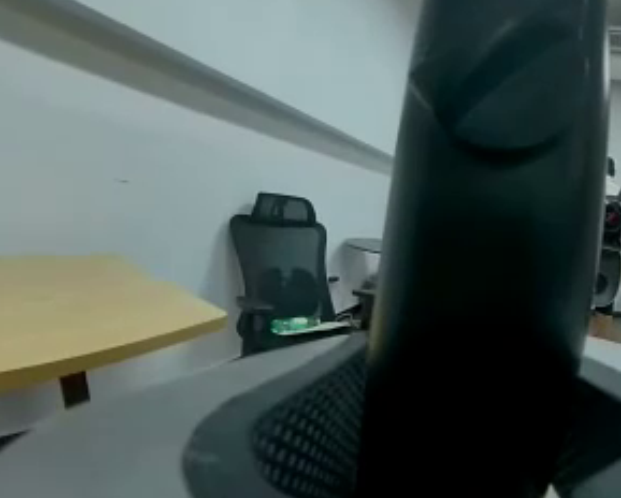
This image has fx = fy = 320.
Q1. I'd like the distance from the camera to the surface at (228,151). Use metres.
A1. 1.63m.

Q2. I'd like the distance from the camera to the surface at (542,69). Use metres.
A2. 0.05m.

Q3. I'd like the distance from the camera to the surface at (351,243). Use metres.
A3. 2.70m.

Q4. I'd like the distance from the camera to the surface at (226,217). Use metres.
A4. 1.75m.

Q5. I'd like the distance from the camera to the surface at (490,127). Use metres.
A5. 0.06m.

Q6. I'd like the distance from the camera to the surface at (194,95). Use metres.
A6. 1.39m.

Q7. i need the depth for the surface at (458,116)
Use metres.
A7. 0.06m.

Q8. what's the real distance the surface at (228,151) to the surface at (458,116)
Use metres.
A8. 1.69m.

